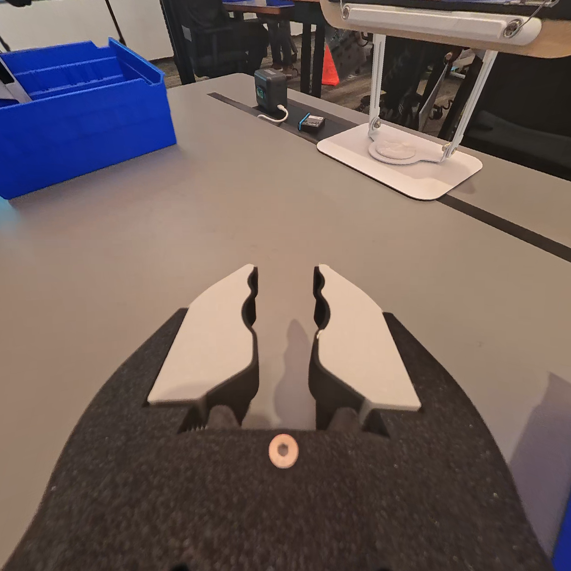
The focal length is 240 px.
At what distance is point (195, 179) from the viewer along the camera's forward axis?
1.203ft

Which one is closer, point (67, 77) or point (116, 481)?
point (116, 481)

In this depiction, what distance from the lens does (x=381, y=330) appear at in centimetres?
8.5

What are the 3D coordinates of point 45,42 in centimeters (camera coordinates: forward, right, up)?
(313.3, -314.5, 318.0)

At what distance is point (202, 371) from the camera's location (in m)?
0.069

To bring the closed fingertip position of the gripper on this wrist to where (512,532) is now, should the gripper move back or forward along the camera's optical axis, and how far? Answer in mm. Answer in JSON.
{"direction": "back", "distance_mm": 101}

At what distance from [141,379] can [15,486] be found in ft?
0.606

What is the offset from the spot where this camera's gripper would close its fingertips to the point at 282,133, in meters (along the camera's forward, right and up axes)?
(0.316, -0.005, 0.283)

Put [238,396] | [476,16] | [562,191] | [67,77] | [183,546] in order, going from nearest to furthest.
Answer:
[183,546] < [238,396] < [476,16] < [562,191] < [67,77]

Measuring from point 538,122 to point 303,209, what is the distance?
994mm

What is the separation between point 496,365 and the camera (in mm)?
190

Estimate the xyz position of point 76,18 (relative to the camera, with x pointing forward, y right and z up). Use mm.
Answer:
(3189, -2785, 3549)

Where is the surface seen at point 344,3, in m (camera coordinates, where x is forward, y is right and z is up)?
(0.306, 0.075, 0.361)

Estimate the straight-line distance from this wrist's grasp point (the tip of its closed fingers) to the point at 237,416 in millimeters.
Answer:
108

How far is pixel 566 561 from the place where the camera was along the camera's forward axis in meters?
0.121

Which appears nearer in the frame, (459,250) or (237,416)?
(237,416)

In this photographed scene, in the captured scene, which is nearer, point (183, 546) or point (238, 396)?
point (183, 546)

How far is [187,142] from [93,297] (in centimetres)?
34.6

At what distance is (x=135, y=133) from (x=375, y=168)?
38.3cm

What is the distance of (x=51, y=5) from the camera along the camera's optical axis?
118.54 inches

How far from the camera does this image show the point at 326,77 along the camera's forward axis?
10.014 ft

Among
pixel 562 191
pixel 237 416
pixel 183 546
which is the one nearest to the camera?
pixel 183 546

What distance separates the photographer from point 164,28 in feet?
12.361

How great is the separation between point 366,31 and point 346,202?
0.702 ft

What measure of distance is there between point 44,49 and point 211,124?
0.885ft

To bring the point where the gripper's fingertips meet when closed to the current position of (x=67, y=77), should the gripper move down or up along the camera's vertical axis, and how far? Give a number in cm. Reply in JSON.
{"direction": "up", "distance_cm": 36.3}

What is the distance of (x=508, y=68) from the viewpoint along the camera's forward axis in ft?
2.417
